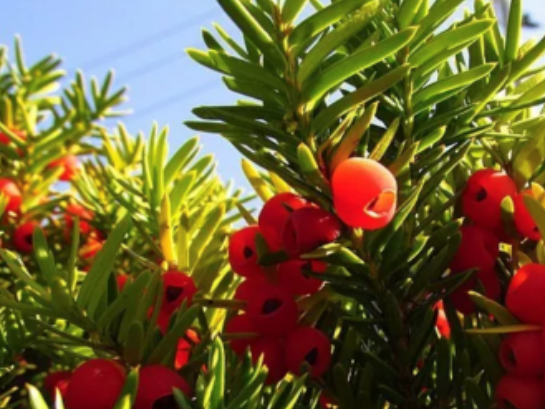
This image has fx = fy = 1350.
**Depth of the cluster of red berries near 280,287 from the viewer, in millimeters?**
About 207 millimeters from the camera.

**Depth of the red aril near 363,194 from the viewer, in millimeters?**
About 183 millimeters from the camera.

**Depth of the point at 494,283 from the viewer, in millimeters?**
About 210 millimeters from the camera.

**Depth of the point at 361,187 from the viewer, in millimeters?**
About 183 millimeters from the camera.

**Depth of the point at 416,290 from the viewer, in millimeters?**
About 202 millimeters from the camera.

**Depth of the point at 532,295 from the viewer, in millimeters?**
About 188 millimeters from the camera.

